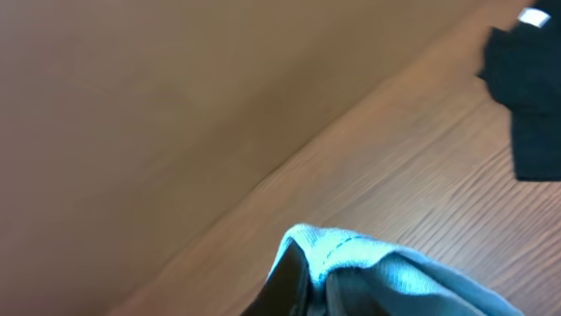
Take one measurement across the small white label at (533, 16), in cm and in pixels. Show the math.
Real size: about 4.6 cm
Endpoints: (521, 12), (546, 21)
Apparent size = sqrt((546 - 521)^2 + (21 - 12)^2) = 27 px
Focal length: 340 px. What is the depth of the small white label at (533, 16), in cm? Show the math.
Depth = focal length * real size / apparent size = 340 * 4.6 / 27 = 57.9 cm
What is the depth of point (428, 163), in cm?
57.6
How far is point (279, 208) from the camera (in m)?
0.66
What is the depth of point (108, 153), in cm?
45.6
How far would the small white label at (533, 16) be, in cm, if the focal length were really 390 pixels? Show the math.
Depth = focal length * real size / apparent size = 390 * 4.6 / 27 = 66.4 cm
